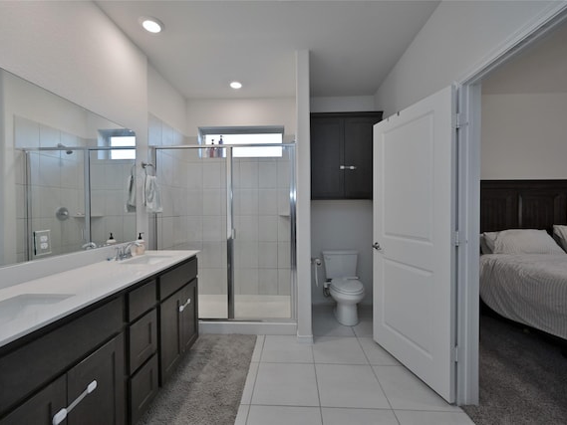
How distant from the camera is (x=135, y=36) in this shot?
219 cm

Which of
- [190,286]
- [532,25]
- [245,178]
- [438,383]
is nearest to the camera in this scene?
[532,25]

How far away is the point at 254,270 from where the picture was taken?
9.63ft

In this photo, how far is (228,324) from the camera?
2630mm

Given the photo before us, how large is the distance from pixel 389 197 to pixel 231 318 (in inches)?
76.1

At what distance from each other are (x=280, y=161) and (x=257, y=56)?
102 cm

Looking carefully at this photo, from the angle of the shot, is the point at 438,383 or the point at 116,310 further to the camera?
the point at 438,383

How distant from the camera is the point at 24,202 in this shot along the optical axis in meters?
1.37

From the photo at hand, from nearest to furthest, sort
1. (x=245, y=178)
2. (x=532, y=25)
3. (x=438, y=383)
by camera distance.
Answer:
(x=532, y=25)
(x=438, y=383)
(x=245, y=178)

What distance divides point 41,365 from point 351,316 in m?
2.51

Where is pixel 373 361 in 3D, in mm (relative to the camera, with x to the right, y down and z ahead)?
(724, 1207, 2134)

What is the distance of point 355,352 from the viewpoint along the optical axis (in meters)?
2.27

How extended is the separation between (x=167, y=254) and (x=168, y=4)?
1.86 metres

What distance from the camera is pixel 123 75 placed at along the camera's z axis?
2.14 meters

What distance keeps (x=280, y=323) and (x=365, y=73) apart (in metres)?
2.75

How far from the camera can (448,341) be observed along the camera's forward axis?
167 cm

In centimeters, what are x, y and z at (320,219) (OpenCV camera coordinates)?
(47, 9, 337)

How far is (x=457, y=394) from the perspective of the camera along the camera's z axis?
5.47 ft

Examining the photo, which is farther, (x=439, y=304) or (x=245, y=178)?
(x=245, y=178)

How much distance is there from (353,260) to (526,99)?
9.20 feet

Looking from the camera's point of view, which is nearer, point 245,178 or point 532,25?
point 532,25

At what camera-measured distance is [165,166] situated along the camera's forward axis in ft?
9.09

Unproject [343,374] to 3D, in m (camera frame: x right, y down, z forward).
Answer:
(0.45, 1.21, 1.97)
